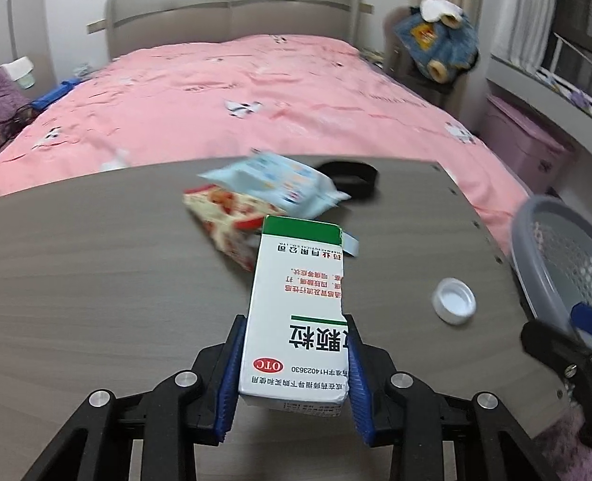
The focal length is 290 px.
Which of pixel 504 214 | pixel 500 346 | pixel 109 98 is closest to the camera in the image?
pixel 500 346

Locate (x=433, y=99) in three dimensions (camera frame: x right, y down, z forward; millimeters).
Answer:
(995, -1045, 1778)

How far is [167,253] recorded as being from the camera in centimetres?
20.1

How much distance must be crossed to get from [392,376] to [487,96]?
2371 mm

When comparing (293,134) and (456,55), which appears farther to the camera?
(456,55)

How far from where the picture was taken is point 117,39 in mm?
1451

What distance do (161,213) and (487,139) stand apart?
2.258 metres

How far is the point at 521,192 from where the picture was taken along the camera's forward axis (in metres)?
0.511

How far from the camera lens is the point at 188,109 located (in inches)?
22.27

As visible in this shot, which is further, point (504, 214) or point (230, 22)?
point (230, 22)

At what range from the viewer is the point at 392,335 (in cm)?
16.7

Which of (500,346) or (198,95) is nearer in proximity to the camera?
(500,346)

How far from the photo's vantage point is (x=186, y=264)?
0.195 meters

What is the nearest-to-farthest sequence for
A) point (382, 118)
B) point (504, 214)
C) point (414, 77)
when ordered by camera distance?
1. point (504, 214)
2. point (382, 118)
3. point (414, 77)

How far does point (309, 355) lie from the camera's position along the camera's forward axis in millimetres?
94

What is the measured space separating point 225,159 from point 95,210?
144 millimetres

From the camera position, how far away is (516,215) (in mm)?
229

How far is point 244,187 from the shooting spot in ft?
0.686

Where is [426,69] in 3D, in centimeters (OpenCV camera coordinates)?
(66.2, -88.2, 119.5)

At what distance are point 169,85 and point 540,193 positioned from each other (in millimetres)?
2241

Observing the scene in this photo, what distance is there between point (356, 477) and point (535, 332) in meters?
0.114

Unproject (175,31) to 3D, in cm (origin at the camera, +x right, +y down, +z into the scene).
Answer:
(-84.2, -150.8, 155.4)

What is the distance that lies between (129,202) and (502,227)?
21.90 inches
